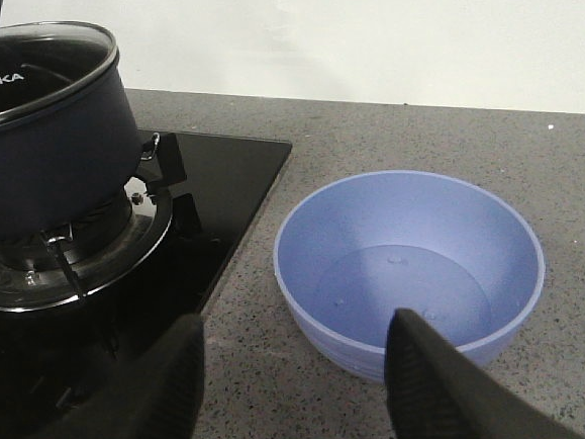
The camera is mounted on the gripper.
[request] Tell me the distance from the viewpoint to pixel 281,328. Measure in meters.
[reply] Depth: 0.334 meters.
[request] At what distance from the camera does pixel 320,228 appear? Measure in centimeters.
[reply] Approximately 33.6 centimeters.
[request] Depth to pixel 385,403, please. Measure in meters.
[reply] Roughly 0.286 meters.
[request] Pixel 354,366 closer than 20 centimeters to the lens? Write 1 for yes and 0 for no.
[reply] 0
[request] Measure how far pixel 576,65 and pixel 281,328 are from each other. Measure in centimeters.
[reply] ~39.2 centimeters
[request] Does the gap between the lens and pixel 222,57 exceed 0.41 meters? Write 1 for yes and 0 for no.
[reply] 1
